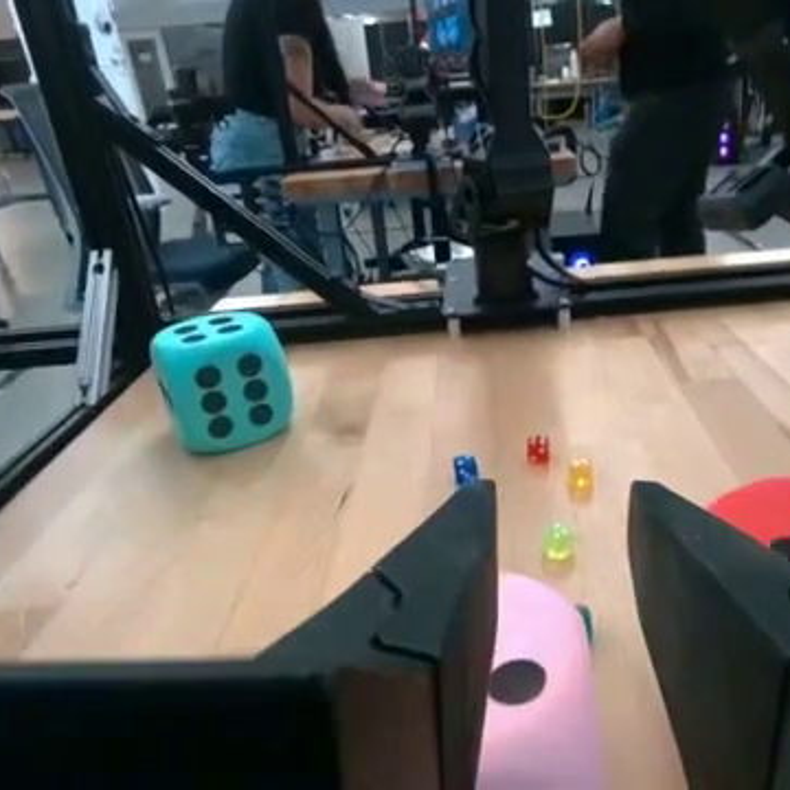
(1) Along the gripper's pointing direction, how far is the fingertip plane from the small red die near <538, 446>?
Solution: approximately 32.4 cm
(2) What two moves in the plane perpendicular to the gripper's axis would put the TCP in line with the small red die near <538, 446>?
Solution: 1.1 cm right, then 14.0 cm down
